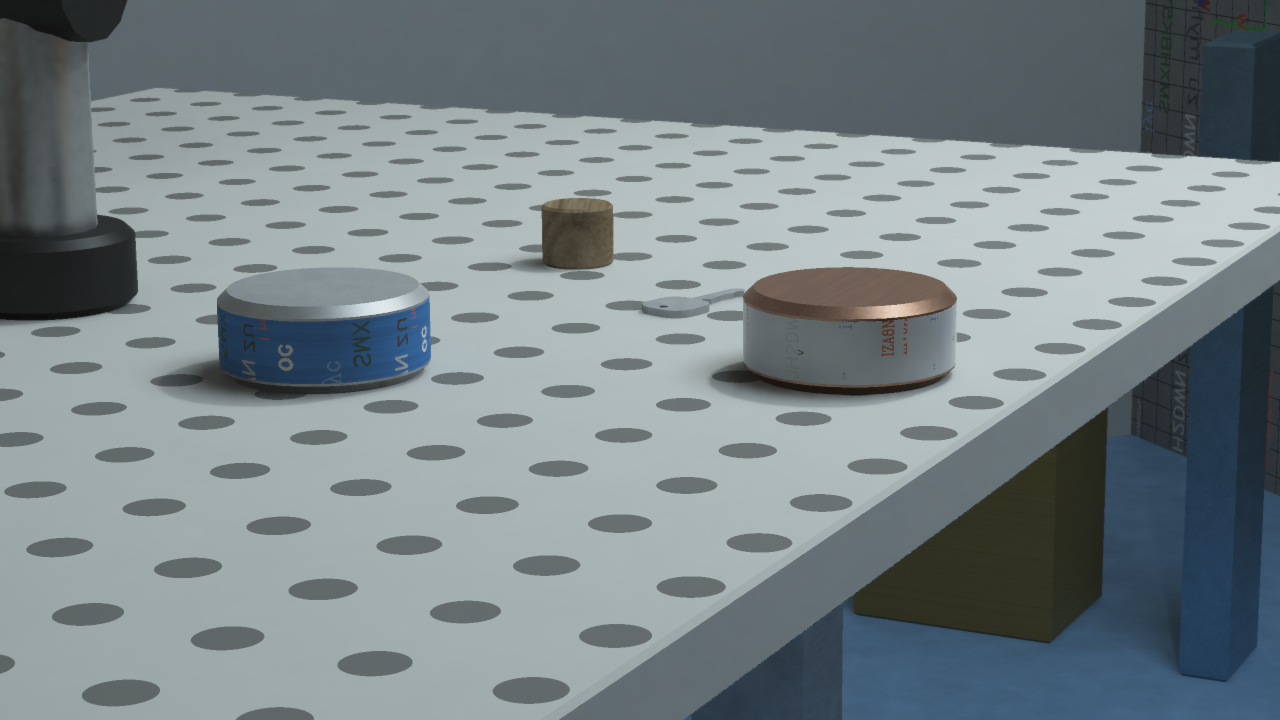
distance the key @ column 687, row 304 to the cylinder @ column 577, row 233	10.8 centimetres.
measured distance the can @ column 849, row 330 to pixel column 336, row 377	20.0 centimetres.
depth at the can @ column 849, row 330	106.5 centimetres.
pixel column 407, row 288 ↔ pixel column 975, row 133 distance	315.4 centimetres.
